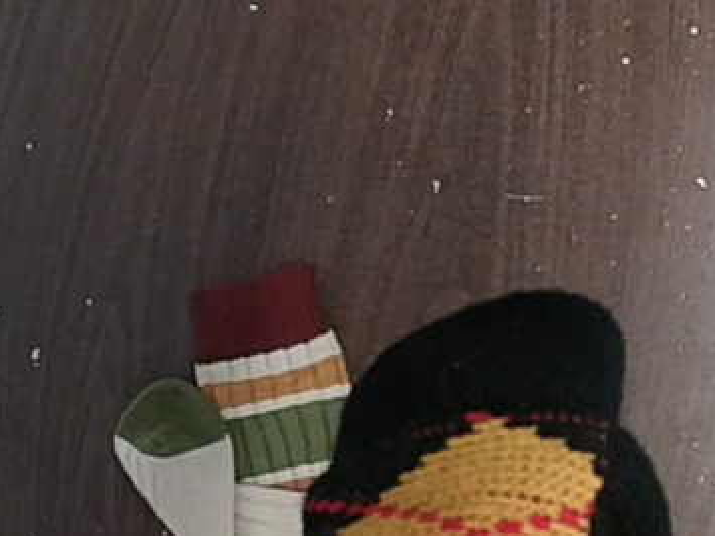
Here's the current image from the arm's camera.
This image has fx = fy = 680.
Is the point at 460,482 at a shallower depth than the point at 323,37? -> yes
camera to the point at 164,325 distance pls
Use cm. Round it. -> 38 cm
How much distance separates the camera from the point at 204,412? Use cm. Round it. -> 35 cm
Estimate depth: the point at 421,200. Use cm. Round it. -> 34 cm
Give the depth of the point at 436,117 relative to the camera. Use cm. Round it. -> 34 cm
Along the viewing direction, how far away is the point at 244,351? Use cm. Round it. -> 35 cm
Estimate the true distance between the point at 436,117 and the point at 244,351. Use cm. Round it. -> 16 cm
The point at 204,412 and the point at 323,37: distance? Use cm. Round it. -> 21 cm
